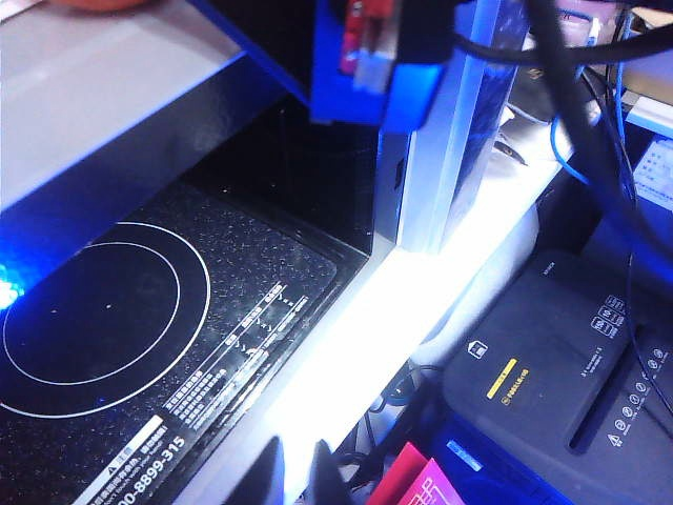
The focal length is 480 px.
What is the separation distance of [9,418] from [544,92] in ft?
1.794

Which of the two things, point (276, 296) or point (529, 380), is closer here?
point (276, 296)

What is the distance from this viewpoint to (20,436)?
290 mm

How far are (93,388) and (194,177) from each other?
19.3 cm

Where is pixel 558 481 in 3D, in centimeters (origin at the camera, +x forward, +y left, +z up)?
(54.6, -24.3, -25.9)

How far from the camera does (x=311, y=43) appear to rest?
0.109 m

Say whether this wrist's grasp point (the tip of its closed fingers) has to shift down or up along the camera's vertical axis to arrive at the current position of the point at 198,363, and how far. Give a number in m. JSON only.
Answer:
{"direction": "down", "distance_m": 0.036}

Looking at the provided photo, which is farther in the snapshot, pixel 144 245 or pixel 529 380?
pixel 529 380

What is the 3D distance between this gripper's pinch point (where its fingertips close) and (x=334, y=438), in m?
0.255

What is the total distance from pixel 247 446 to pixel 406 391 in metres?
0.411

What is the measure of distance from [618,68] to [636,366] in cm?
37.3

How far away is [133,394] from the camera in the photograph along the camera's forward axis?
1.016 ft

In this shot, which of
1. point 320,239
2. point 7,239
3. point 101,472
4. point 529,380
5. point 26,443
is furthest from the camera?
point 529,380

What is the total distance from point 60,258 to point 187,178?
0.308m

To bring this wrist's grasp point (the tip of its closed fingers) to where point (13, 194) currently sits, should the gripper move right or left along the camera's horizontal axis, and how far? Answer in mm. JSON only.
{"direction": "left", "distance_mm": 64}

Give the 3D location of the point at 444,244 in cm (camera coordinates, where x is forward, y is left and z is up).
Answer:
(41.1, -8.5, 0.8)

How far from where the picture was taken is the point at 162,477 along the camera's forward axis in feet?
0.929

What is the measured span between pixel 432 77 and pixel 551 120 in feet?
1.514

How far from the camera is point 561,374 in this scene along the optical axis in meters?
0.620

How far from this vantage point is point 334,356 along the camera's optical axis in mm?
357

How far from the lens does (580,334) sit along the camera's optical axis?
0.653 metres

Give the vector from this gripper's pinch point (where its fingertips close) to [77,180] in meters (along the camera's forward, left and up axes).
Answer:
(0.023, 0.056, 0.056)

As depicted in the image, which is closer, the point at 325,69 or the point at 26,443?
the point at 325,69

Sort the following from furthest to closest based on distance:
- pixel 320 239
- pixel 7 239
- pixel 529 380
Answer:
1. pixel 529 380
2. pixel 320 239
3. pixel 7 239

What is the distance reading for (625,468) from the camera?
1.810ft

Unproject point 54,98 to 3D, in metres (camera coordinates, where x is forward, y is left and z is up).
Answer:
(0.127, 0.077, 0.041)

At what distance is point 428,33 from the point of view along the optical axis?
0.266 feet
